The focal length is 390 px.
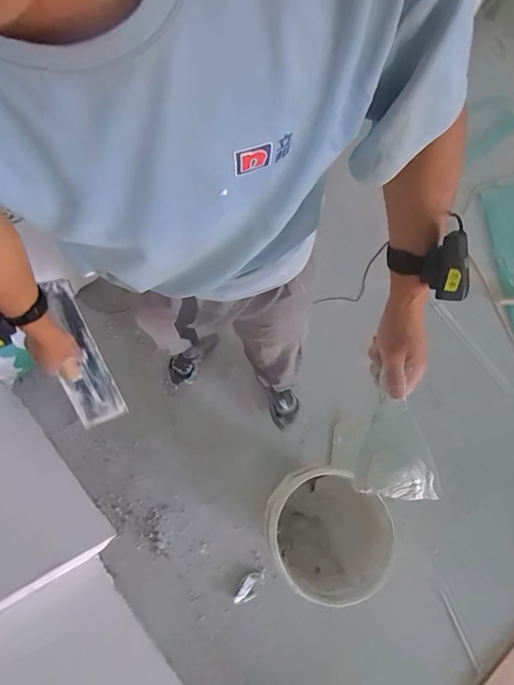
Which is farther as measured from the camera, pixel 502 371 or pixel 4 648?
pixel 502 371

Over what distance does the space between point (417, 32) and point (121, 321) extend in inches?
53.70

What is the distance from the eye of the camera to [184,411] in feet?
4.563

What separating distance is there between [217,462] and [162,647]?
54.7 centimetres

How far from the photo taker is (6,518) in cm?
87.9

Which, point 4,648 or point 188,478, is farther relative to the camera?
point 188,478

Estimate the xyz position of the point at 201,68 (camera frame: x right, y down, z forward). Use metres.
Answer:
(-0.028, -0.138, 0.196)

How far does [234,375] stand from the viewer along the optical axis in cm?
141.1

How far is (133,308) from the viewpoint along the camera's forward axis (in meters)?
0.780

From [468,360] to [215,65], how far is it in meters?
1.631

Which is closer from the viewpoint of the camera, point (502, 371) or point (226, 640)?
point (226, 640)

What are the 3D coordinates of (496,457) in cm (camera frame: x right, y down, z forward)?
(88.7, 42.7, 143.2)

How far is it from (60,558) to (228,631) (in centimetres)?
58.7

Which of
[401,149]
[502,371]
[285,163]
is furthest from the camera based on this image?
[502,371]

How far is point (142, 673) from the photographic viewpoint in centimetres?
102.7

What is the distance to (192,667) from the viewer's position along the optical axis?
44.83 inches

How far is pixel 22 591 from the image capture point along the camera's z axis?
82.2 centimetres

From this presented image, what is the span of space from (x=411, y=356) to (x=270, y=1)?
0.367m

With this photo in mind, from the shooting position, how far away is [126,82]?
0.627 feet

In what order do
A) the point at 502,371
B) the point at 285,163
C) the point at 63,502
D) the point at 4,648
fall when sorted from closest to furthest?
the point at 285,163, the point at 4,648, the point at 63,502, the point at 502,371

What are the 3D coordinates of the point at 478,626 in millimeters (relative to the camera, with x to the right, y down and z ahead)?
(695, 892, 1215)

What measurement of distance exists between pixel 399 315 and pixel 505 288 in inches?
61.93

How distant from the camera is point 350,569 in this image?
3.540ft
